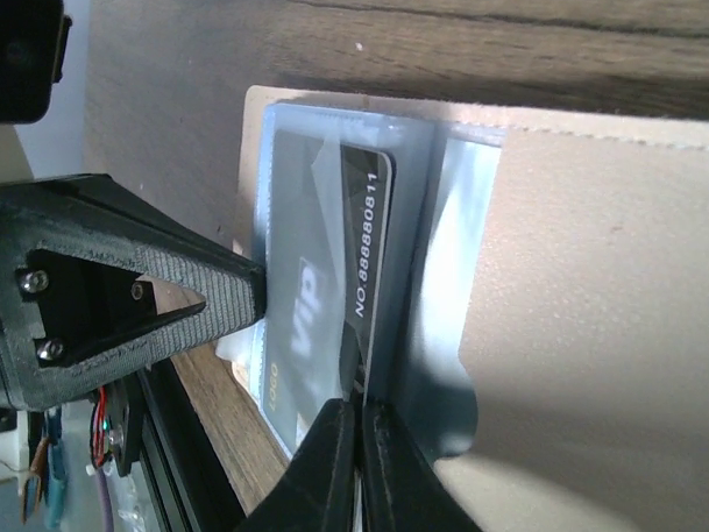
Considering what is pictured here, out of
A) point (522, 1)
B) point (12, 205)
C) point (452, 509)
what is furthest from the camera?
point (12, 205)

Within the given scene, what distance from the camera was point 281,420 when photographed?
5.22 inches

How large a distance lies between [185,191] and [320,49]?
0.12 m

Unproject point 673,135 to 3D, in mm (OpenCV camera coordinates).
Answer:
(41, -17, 59)

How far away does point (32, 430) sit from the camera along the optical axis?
1.09m

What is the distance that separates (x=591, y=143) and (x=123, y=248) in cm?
11.5

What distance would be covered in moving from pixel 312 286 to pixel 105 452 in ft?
1.02

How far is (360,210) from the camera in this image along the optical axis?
0.09 metres

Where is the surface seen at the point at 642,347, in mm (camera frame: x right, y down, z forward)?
(40, 11, 63)

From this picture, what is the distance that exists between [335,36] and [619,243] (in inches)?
3.70

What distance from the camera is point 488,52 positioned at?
0.279 feet

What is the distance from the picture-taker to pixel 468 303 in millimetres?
85

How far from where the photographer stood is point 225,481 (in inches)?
8.51

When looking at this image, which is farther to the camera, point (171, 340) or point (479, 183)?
point (171, 340)

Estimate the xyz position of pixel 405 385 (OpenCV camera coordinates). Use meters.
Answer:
(0.011, 0.026, 0.099)

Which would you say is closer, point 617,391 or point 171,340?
point 617,391

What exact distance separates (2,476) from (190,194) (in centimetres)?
132.4

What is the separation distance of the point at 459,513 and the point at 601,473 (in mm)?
29

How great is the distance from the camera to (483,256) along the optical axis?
0.267ft

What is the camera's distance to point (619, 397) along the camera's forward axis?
66 mm

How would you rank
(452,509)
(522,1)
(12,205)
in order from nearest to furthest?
(452,509) < (522,1) < (12,205)

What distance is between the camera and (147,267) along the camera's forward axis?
126 mm

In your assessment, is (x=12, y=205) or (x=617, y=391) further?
(x=12, y=205)
